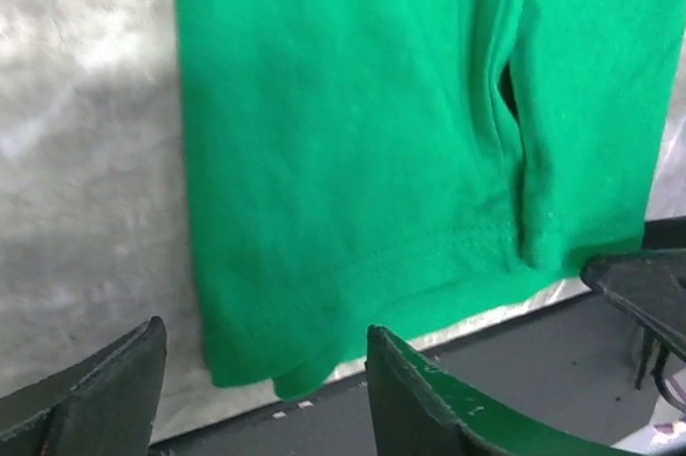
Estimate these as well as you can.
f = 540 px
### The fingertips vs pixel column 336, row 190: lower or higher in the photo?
Lower.

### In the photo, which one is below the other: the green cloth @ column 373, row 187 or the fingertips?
The fingertips.

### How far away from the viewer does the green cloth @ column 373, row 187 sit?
17.0 centimetres.

